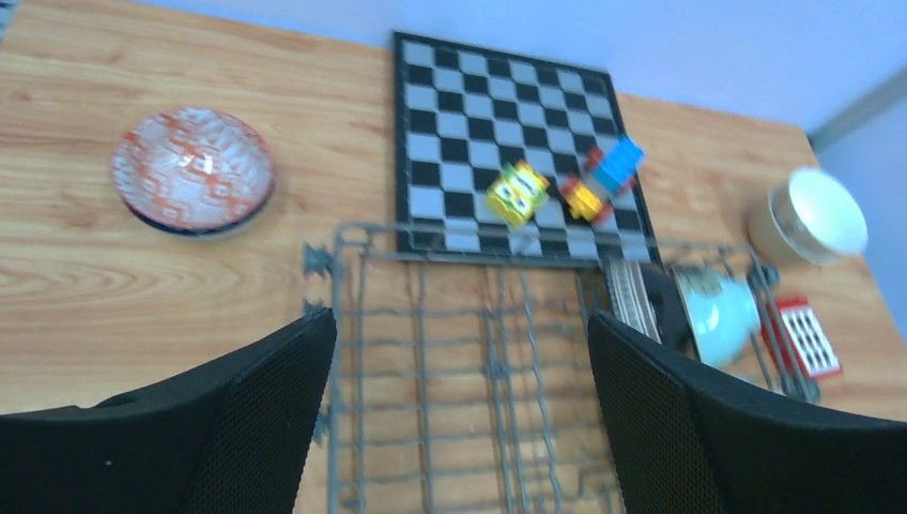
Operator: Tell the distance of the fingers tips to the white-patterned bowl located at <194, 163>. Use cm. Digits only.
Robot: 37.3
